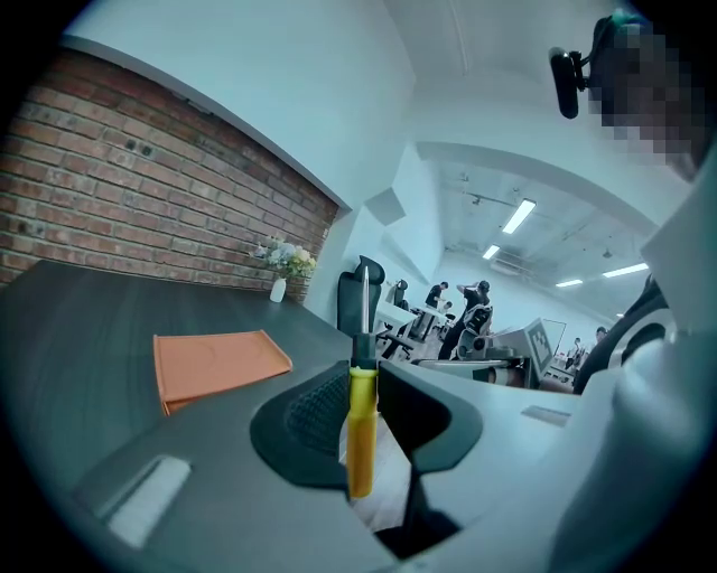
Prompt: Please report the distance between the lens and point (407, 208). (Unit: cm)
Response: 125.9 centimeters

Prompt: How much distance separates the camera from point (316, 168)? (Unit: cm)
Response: 72.7 centimeters

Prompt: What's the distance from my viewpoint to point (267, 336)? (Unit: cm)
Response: 35.7 centimeters

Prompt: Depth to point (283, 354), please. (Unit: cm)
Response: 32.3 centimeters

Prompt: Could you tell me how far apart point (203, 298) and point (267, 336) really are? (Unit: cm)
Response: 40.0 centimeters

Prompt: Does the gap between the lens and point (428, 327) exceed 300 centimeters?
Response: Yes

